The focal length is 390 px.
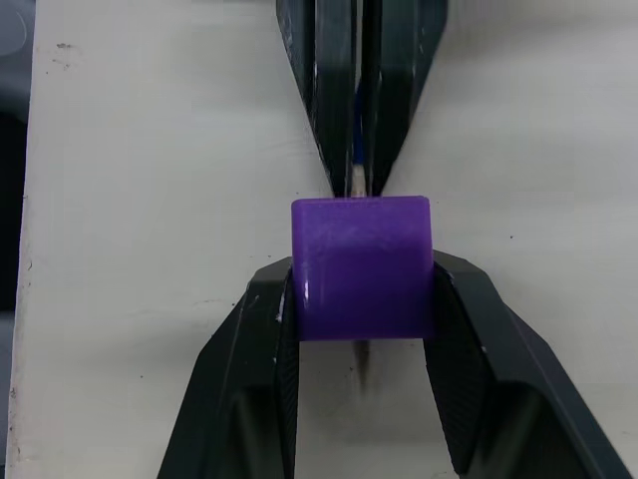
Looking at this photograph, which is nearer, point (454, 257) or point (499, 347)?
point (499, 347)

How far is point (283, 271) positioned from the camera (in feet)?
0.268

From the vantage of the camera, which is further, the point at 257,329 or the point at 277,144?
the point at 277,144

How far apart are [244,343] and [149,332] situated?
0.051m

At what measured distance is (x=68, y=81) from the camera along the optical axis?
11.7cm

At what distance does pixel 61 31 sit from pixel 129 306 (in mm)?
89

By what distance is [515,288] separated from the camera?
0.339 ft

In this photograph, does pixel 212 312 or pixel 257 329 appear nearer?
pixel 257 329

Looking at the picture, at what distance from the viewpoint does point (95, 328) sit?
0.103 metres

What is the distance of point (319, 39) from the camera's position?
0.263 feet

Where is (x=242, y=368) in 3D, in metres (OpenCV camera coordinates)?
(-0.012, 0.021, 0.062)

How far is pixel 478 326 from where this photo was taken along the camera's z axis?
0.064 metres

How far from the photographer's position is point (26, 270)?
10.5cm

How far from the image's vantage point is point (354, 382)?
0.089 metres

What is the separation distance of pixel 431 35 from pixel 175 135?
0.073m

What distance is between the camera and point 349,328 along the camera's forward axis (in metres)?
0.076

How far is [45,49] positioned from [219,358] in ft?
0.383

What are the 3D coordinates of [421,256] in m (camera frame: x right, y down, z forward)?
(0.021, 0.004, 0.079)

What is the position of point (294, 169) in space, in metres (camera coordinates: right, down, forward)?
(-0.007, -0.019, 0.110)

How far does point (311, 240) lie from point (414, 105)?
0.127 ft

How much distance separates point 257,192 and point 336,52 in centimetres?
4.4
